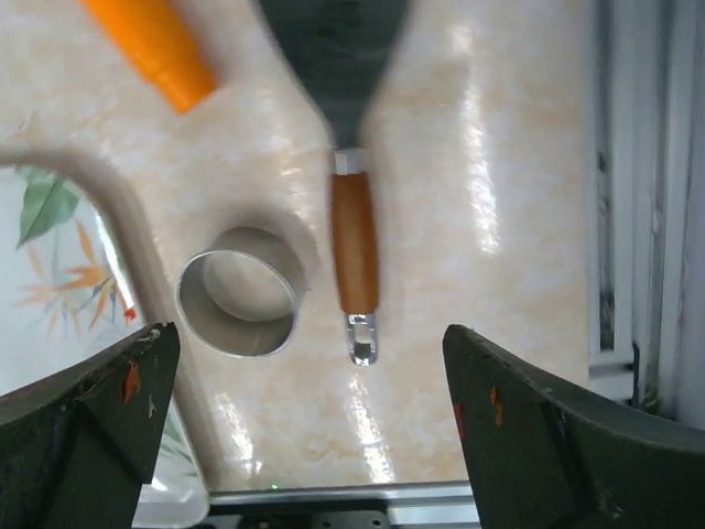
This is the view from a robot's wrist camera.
Prompt: How far laterally do the gripper fingers have to travel to be aligned with the metal scraper seen at (334, 33)? Answer in a sentence.
Response: The sideways correction needed to align the end effector with the metal scraper seen at (334, 33) is 0.011m right.

Prompt: How far does the arm still need to advance before the fingertips are even with the metal scraper seen at (334, 33)? Answer in a sentence.
Response: The gripper's remaining advance to be level with the metal scraper seen at (334, 33) is 0.142m.

